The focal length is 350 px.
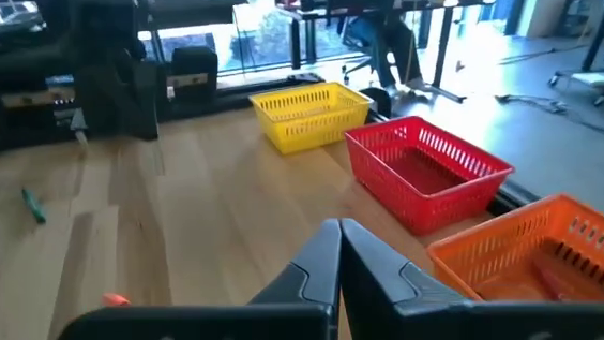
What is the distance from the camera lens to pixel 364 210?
0.374m

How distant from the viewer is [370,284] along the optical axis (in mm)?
70

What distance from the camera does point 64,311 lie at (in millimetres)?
277

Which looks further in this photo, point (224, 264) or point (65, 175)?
point (65, 175)

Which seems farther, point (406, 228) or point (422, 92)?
point (422, 92)

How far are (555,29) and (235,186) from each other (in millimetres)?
5950

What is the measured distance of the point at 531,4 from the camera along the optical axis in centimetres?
451.6

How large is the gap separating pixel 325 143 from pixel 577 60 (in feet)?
15.259

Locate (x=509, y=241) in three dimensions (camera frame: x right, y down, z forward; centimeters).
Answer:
(17.1, 5.9, 27.9)

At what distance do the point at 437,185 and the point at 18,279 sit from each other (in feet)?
1.395

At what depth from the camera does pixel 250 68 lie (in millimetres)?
3471

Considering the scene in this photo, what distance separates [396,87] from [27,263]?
308.4 centimetres

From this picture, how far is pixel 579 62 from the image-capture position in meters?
3.711

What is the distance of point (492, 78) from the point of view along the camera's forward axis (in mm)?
3384

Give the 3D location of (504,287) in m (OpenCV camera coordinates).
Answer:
(0.165, 0.096, 0.276)

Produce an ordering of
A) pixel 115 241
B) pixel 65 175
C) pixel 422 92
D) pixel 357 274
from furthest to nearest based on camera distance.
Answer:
pixel 422 92
pixel 65 175
pixel 115 241
pixel 357 274

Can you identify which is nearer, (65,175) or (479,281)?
(479,281)

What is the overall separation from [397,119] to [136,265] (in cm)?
33.2

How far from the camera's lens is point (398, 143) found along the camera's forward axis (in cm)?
44.4

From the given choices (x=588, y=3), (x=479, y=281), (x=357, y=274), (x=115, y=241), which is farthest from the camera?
(x=588, y=3)

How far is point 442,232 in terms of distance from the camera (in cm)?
33.9

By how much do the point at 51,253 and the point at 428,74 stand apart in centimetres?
357.5

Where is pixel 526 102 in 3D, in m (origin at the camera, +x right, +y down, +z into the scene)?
(1.872, -0.563, 2.839)
